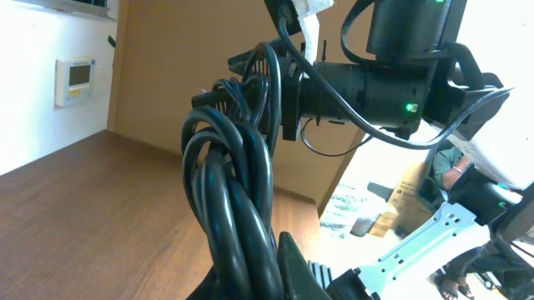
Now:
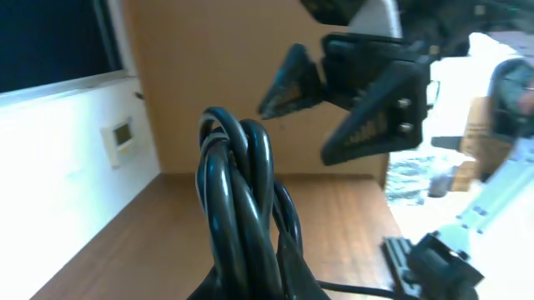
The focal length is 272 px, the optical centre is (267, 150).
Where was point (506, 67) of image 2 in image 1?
[444, 144]
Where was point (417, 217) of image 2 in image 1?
[337, 249]
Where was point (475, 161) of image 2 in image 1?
[396, 213]
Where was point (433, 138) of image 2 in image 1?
[370, 183]
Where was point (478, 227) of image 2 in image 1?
[394, 274]
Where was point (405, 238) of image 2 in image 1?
[327, 267]
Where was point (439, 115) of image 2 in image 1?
[381, 165]
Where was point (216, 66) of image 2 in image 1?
[205, 45]
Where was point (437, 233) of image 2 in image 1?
[359, 271]
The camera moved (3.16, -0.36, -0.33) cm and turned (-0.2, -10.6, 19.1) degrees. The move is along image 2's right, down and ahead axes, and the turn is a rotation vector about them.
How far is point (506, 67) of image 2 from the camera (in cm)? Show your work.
Same point in image 1: (444, 144)
Lens distortion: small
Without the rotation = (444, 144) rotated by (0.2, 10.6, -19.1) degrees = (511, 66)
Shift in x = 511 - 506 = 5 px, too small to triangulate
Depth ≈ 208.4 cm
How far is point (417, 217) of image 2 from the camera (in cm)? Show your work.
Same point in image 1: (337, 249)
Lens distortion: small
Without the rotation = (337, 249) rotated by (0.2, 10.6, -19.1) degrees = (425, 216)
Shift in x = 425 - 417 = 8 px, too small to triangulate
Depth ≈ 213.2 cm
